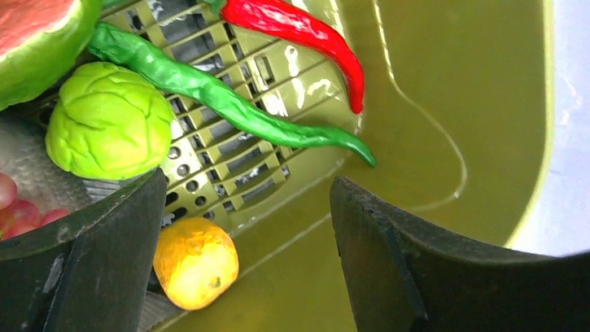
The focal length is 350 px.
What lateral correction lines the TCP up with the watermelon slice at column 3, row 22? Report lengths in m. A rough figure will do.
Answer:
Left by 0.10 m
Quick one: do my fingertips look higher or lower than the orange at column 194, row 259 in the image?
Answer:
Higher
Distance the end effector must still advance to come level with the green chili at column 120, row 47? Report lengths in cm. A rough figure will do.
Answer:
9 cm
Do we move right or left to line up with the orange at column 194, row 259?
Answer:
Left
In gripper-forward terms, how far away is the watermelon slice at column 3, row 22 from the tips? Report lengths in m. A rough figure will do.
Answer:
0.05 m
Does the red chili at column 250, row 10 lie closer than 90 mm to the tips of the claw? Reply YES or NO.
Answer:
NO
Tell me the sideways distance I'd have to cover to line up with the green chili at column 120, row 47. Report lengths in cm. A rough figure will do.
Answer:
Left by 7 cm
